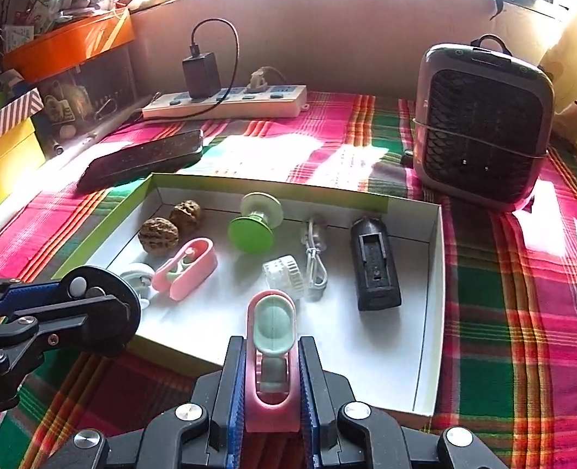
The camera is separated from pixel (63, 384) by 16.8 cm.
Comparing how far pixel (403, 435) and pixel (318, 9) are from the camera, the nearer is pixel (403, 435).
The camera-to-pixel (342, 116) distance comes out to 43.6 cm.
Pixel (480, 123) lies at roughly 22.1 cm from the camera.
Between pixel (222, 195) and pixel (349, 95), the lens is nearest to pixel (222, 195).
